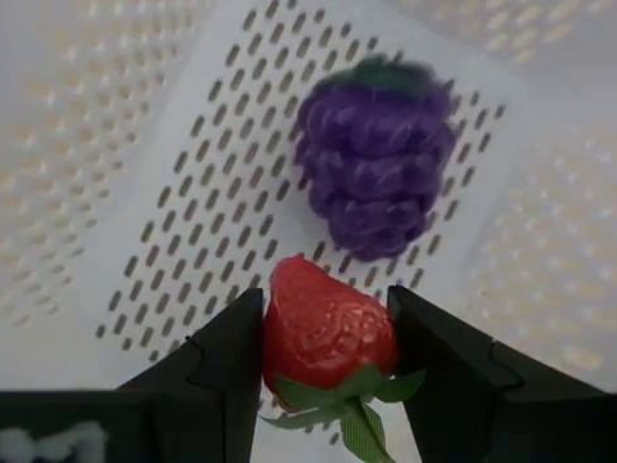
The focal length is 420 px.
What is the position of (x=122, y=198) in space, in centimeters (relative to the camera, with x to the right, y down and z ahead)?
(-6.9, -1.2, 14.9)

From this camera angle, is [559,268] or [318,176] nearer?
[318,176]

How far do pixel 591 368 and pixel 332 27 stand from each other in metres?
0.173

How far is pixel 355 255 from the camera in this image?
14.2cm

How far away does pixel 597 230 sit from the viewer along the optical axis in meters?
0.174

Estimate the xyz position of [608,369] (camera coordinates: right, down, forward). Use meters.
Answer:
(0.124, 0.057, 0.178)

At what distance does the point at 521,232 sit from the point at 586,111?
5.5cm

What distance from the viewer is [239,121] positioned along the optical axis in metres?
0.154

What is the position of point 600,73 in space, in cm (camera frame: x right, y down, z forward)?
(11.5, -6.2, 17.0)

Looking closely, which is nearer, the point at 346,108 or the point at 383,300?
the point at 346,108

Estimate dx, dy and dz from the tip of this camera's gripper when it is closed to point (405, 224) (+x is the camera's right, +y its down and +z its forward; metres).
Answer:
(0.025, -0.021, 0.017)

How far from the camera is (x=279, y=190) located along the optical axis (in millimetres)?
158

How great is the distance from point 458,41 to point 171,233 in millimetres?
131

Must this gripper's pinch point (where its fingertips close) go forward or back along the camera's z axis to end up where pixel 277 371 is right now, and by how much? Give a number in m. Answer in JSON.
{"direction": "back", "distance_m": 0.023}

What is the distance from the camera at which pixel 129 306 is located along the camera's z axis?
15.3 cm

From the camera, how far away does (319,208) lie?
0.134 metres

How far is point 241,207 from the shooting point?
6.19 inches

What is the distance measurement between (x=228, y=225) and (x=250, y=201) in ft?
0.040

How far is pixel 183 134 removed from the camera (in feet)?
0.498

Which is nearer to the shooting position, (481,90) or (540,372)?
(540,372)

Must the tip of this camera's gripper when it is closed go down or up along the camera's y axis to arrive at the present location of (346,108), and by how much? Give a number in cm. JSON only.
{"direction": "up", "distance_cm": 5.2}

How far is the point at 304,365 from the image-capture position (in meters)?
0.084

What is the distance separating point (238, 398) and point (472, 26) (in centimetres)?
16.1

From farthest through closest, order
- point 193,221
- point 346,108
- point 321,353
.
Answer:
point 193,221
point 346,108
point 321,353

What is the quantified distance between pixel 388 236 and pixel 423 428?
62 mm

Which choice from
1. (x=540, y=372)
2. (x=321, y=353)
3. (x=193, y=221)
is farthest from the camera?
(x=193, y=221)

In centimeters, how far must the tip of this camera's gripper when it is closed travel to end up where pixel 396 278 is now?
6.0
